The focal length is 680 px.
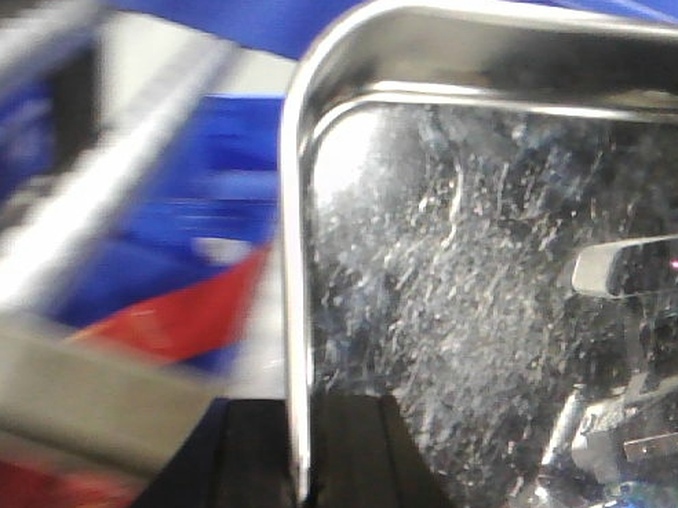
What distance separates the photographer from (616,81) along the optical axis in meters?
0.161

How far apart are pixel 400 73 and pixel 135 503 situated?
0.104m

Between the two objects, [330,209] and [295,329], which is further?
[330,209]

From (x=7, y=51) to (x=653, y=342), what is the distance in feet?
1.775

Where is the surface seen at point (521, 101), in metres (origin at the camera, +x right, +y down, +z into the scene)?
(0.041, -0.035, 0.159)

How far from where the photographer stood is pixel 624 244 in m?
0.165

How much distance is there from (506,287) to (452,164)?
3.0 centimetres

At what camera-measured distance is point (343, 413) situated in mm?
96

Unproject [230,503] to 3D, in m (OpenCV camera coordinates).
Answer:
(-0.012, 0.028, 0.077)

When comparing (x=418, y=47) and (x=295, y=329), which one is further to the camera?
(x=418, y=47)

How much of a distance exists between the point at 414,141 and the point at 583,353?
0.062 meters

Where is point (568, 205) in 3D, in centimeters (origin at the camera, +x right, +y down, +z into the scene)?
(5.2, -1.1, 16.1)

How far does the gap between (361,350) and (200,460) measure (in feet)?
0.216

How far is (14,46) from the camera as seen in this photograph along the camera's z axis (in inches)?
21.60

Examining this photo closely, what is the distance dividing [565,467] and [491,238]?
0.055m

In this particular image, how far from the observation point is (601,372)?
0.162m

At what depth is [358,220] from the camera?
14.7cm

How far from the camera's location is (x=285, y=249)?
0.374 feet

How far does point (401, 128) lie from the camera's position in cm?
15.1

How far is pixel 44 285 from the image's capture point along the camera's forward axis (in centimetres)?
35.5
